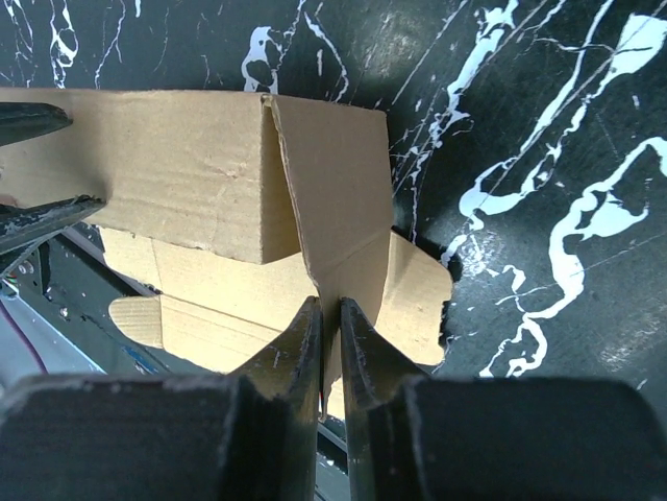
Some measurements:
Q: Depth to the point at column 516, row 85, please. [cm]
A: 15.8cm.
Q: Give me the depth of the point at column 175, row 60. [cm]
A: 23.0cm.
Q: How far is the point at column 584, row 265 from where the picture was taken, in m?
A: 0.171m.
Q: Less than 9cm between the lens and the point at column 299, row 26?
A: No.
